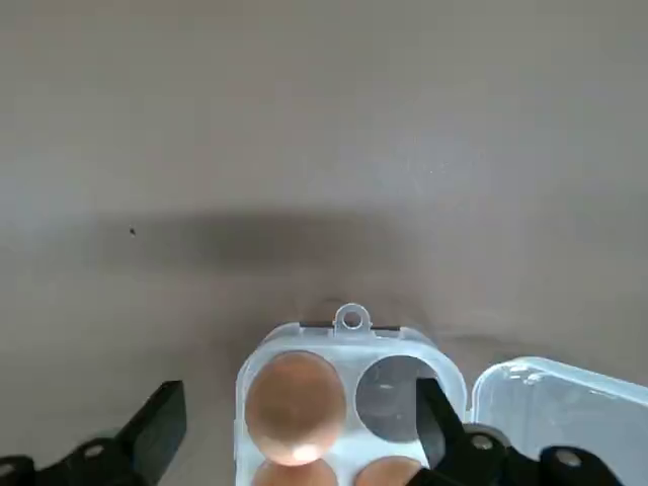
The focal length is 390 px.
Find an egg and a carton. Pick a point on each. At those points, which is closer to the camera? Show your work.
Egg: pixel (295, 405), depth ≈ 15.8 cm
Carton: pixel (350, 390), depth ≈ 17.9 cm
Depths: 15.8 < 17.9
Answer: egg
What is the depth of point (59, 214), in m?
0.203
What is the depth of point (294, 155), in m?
0.198
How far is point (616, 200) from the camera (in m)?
0.196
